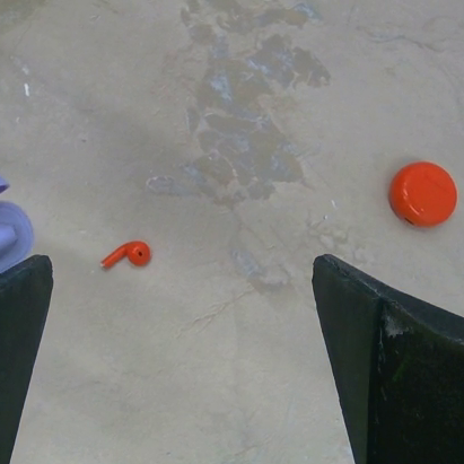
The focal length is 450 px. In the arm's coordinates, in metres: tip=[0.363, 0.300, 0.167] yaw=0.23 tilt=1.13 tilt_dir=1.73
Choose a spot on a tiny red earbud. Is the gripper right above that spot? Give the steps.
Tiny red earbud: at (136, 251)
Going straight down, the gripper lands at: (148, 293)
Offset right in the picture ≈ -0.009 m
Offset up in the picture ≈ 0.026 m
Picture right, in the arm's axes = (cos(yaw), sin(yaw)) = (cos(0.23), sin(0.23)) = (0.974, 0.228)
Picture up, in the arm's axes = (-sin(yaw), cos(yaw)) = (-0.228, 0.974)
Move = offset right × picture right + offset up × picture up = -0.009 × (0.974, 0.228) + 0.026 × (-0.228, 0.974) = (-0.015, 0.023) m
New position = tip + move = (0.363, 0.300) + (-0.015, 0.023) = (0.348, 0.323) m
Distance to move = √((-0.015)² + 0.023²) = 0.027 m
Lined up (within 0.02 m)? 0.027 ≥ 0.02, so no
